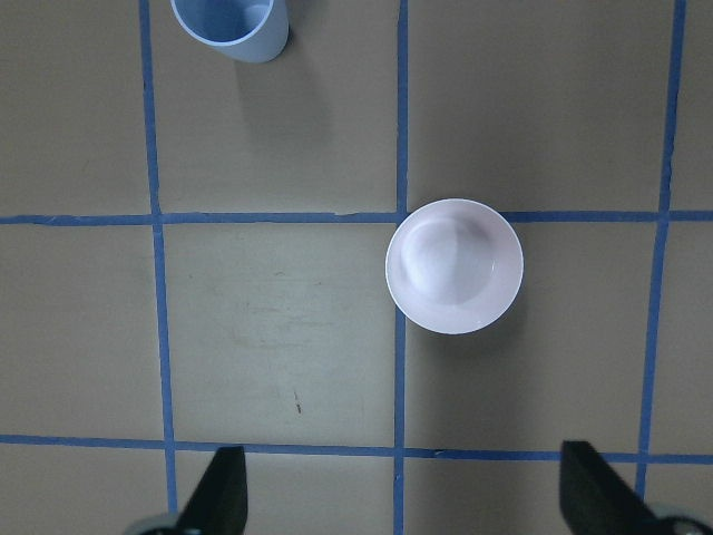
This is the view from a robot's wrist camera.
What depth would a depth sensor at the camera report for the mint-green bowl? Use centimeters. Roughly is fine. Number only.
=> mint-green bowl not found
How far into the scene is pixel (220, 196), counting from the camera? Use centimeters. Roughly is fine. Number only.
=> 50
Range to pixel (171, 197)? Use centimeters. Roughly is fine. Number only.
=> 50
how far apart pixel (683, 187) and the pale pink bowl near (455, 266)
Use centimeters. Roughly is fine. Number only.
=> 22
